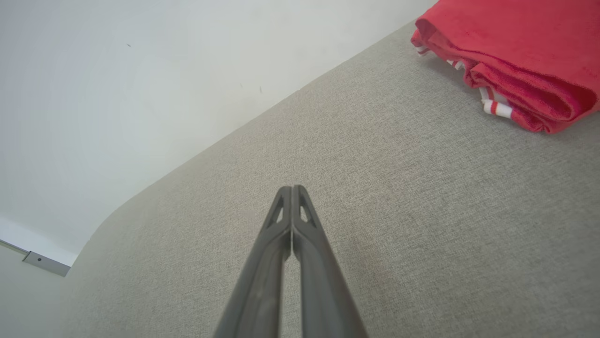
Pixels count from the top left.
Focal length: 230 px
Q: What's the range from the camera to the garment near column 520, row 57?
A: About 14.3 cm.
Q: I'd like the distance from the camera to the spot at pixel column 503, row 103.
A: About 16.0 cm.
Q: Which is closer: the baseboard strip near column 45, row 262, the spot at pixel column 385, row 232?
A: The spot at pixel column 385, row 232.
Q: which of the spot at pixel column 115, row 244 and the spot at pixel column 461, row 94 does the camera see from farther away
A: The spot at pixel column 115, row 244.
Q: If I'm looking through this camera, how far away is the spot at pixel column 74, row 81?
A: About 53.5 cm.
Q: Do you think the spot at pixel column 243, row 212 or the spot at pixel column 372, row 282 is closer to the camera?
A: The spot at pixel column 372, row 282.
Q: Estimate how far the garment near column 520, row 57 lies from the spot at pixel column 503, row 103 in the physical scene.
A: About 3.1 cm.
